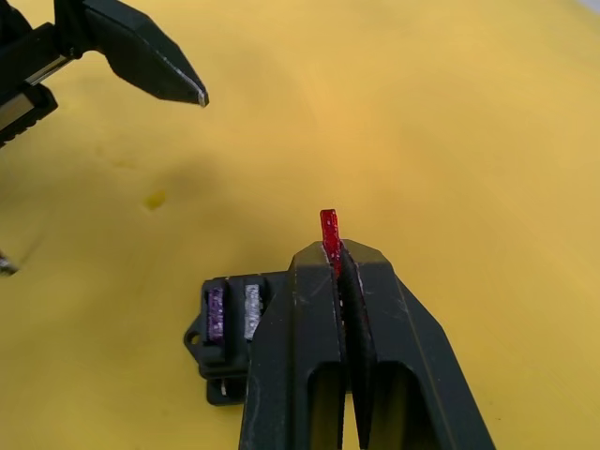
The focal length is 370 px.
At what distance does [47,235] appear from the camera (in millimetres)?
180

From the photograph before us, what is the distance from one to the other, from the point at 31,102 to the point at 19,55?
1.7cm

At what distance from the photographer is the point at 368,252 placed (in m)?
0.09

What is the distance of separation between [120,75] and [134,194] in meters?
0.07

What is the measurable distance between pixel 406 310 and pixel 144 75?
0.13m

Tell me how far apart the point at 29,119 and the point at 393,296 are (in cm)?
15.4

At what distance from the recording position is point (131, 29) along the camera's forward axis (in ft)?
0.41

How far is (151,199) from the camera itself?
0.621 feet

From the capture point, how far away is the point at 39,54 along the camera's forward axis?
5.28 inches

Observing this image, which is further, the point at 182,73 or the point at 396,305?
the point at 182,73

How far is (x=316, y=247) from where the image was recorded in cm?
9.4

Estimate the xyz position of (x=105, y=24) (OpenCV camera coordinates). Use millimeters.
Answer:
(-70, -70, 128)

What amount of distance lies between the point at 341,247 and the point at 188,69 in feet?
0.27

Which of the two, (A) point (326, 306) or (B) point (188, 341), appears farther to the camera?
(B) point (188, 341)

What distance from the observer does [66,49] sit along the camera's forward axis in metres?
0.14

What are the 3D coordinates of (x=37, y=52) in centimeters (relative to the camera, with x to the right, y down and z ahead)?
(-9.8, -6.3, 13.3)

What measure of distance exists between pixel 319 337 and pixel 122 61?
0.432ft

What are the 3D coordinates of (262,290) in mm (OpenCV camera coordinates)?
(-14, 25, 136)

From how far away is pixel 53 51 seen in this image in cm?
13.8

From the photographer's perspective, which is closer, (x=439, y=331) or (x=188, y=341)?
(x=439, y=331)

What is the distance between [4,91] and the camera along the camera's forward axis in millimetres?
130
